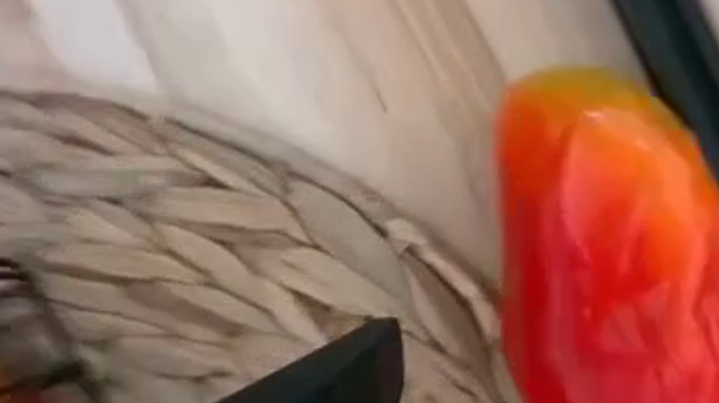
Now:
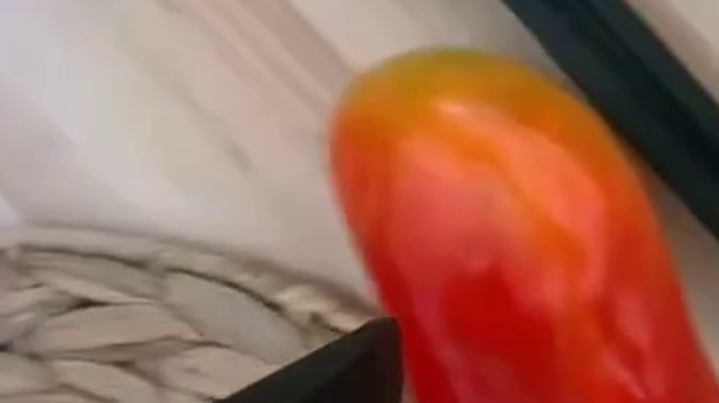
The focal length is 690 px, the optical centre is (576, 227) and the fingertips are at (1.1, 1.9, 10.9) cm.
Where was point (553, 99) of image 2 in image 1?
[680, 131]
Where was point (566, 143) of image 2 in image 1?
[693, 170]
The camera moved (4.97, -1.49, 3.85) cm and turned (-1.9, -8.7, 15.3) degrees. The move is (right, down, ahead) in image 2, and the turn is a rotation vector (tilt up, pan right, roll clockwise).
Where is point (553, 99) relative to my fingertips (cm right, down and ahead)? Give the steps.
Same point in image 1: (680, 131)
Lens distortion: small
With the camera's turn undone = (680, 131) rotated by (1.9, 8.7, -15.3) degrees = (756, 65)
Disparity in x = 756 - 553 = 203 px
Pixels from centre = 756 - 576 = 180 px
Depth = (focal length · move right - pixels from centre · move ahead) / disparity = (690 · 4.97 - 180 · 3.85) / 203 = (3429.3 - 693) / 203 = 2736.3 / 203 = 13.5 cm
Right of the camera = (x - centre x) · depth / focal length = (553 - 576) · 13.5 / 690 = -0.5 cm
Down from the camera = (y - centre y) · depth / focal length = (99 - 227) · 13.5 / 690 = -2.5 cm
Offset = (right, down, depth) - fingertips = (-0.5, -2.5, 13.5) - (1.1, 1.9, 10.9) = (-1.6, -4.4, 2.6) cm
Would closing now pinch that exact spot? no
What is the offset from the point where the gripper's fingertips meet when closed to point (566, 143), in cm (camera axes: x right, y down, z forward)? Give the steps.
Same point in image 1: (693, 170)
Lens distortion: small
With the camera's turn undone = (693, 170) rotated by (1.9, 8.7, -15.3) degrees = (780, 100)
Disparity in x = 780 - 566 = 214 px
Pixels from centre = 780 - 576 = 204 px
Depth = (focal length · move right - pixels from centre · move ahead) / disparity = (690 · 4.97 - 204 · 3.85) / 214 = (3429.3 - 785.4) / 214 = 2643.9 / 214 = 12.4 cm
Right of the camera = (x - centre x) · depth / focal length = (566 - 576) · 12.4 / 690 = -0.2 cm
Down from the camera = (y - centre y) · depth / focal length = (143 - 227) · 12.4 / 690 = -1.5 cm
Offset = (right, down, depth) - fingertips = (-0.2, -1.5, 12.4) - (1.1, 1.9, 10.9) = (-1.3, -3.4, 1.5) cm
Would closing now pinch that exact spot? no
